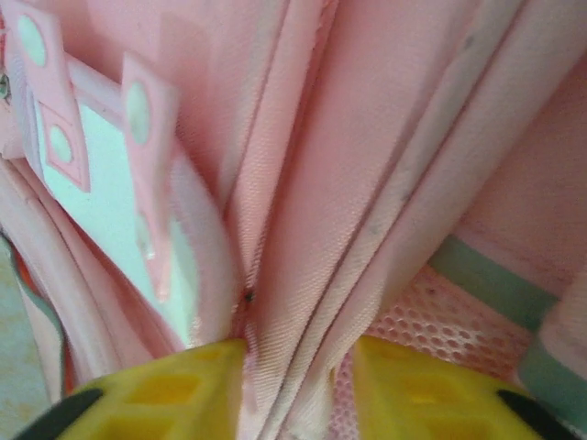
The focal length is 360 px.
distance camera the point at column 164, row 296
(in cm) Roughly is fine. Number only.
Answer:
10
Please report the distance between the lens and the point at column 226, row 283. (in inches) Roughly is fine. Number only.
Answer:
4
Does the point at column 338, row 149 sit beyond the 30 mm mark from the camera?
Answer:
Yes
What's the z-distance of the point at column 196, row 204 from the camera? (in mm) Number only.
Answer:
90
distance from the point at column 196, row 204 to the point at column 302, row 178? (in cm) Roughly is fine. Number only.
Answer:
3
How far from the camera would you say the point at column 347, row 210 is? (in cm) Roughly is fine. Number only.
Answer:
8
